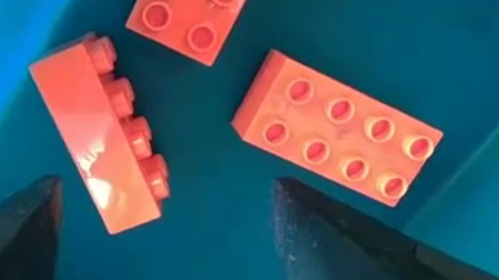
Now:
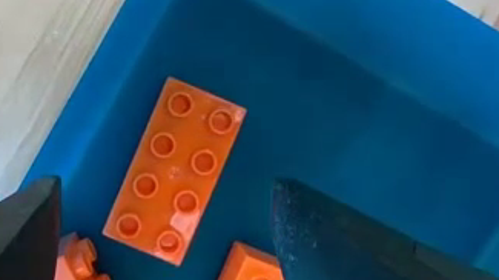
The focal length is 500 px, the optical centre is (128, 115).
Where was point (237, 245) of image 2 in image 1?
[274, 52]
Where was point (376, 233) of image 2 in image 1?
on the gripper
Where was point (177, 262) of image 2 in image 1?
[208, 61]
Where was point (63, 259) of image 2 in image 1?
[83, 46]
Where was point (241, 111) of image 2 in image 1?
out of view
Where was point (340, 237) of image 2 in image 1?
on the gripper
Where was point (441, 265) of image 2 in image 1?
on the gripper
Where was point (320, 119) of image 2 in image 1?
out of view
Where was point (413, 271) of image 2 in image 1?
on the gripper
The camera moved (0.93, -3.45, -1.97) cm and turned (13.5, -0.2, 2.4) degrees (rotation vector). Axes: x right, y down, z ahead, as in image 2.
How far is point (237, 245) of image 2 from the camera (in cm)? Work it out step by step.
In image 1: (274, 52)
Lens distortion: small
Corrected for the turn = (274, 52) rotated by (-13.5, 0.2, -2.4) degrees = (275, 164)
Disparity in y = 164 - 245 = -81 px
Pixels from centre = 164 - 115 = 49 px
Depth = (focal length * move down - pixels from centre * move ahead) / disparity = (500 * (-3.45) - 49 * (-1.97)) / (-81) = (-1725 - (-96.53)) / (-81) = -1628.47 / (-81) = 20.1 cm
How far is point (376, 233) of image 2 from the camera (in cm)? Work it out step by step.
In image 1: it moves with the camera, so can't triangulate
Depth by eye ~ 7.8 cm
